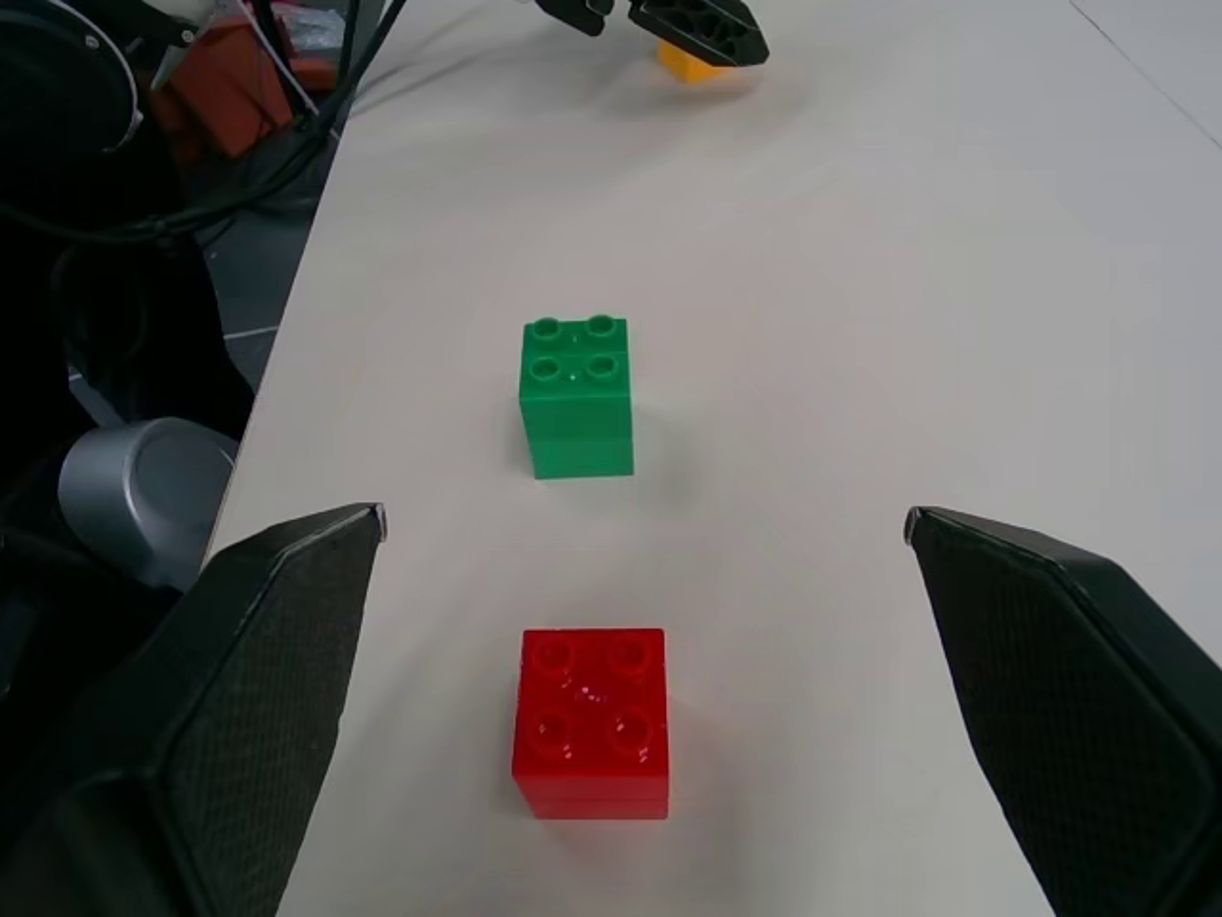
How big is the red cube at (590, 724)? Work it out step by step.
True size ≈ 4.0 cm
Endpoints: (590, 629), (590, 818)
Size in the image = 818 − 629 = 189 px
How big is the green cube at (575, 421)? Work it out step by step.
True size ≈ 4.5 cm
Endpoints: (572, 322), (578, 477)
Size in the image = √((578 − 572)² + (477 − 322)²) = 155 px
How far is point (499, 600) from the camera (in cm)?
19.9
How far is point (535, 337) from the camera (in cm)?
19.8
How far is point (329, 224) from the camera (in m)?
0.31
